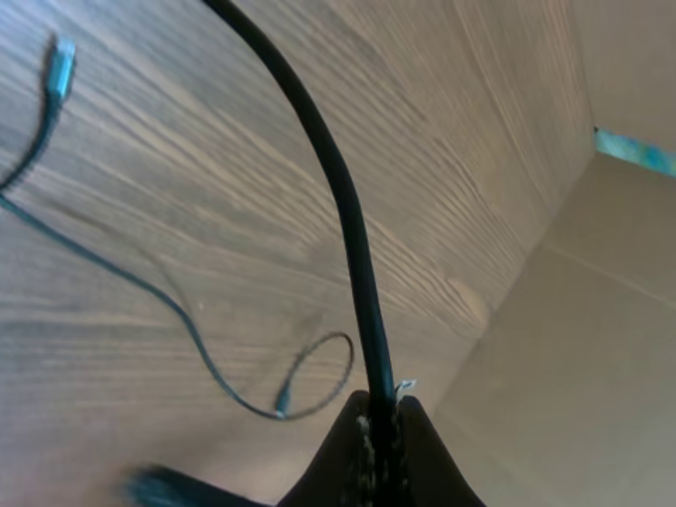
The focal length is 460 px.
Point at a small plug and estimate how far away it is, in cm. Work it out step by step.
Position in the image: (59, 76)
Edges: (57, 99), (64, 38)
Size in pixels = √((64 - 57)² + (99 - 38)²) = 61 px
True size ≈ 3.1 cm
Distance = focal length × true size / size in pixels = 460 × 3.1 / 61 = 23.4 cm
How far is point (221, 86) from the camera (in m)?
0.309
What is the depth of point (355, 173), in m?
0.440
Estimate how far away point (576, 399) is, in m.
0.777
